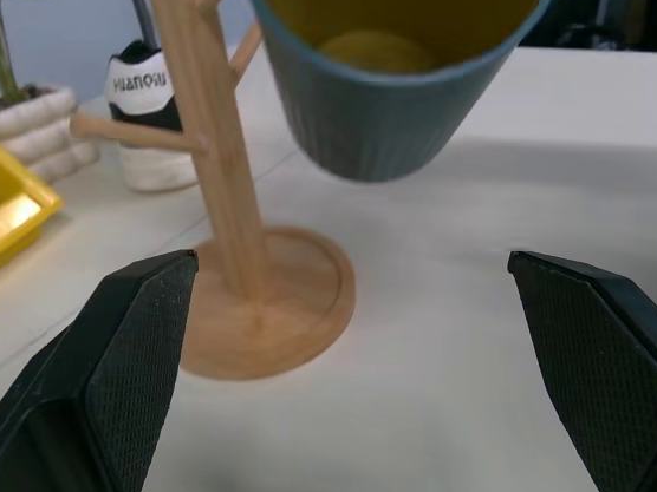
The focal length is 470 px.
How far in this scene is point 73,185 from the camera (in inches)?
18.37

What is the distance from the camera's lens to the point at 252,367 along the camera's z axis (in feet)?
0.815

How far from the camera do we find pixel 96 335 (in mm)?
64

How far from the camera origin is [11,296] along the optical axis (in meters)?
0.335

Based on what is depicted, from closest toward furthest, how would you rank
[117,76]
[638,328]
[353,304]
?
[638,328] → [353,304] → [117,76]

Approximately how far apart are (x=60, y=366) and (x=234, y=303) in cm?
22.2

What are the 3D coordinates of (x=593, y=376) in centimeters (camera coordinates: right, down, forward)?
(4.2, 2.1, 7.5)

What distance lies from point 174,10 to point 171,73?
0.028m

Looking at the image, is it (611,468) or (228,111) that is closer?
(611,468)

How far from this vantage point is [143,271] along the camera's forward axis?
0.080 metres

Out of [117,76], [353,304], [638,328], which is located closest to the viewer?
[638,328]

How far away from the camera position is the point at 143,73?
1.289 ft

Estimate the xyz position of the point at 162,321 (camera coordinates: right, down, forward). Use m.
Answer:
(-0.029, 0.013, 0.081)

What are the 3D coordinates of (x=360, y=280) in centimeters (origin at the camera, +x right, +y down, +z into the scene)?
(2.1, 2.2, 30.0)

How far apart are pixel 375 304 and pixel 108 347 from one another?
22.8cm

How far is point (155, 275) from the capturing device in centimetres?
7.9

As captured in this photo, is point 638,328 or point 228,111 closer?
point 638,328

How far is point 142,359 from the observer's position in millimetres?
72

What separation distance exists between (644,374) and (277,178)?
1.220ft

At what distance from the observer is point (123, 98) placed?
39.9 cm

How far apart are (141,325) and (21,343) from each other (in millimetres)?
287

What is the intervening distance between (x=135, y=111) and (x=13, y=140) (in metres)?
0.148

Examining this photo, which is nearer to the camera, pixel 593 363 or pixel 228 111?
pixel 593 363
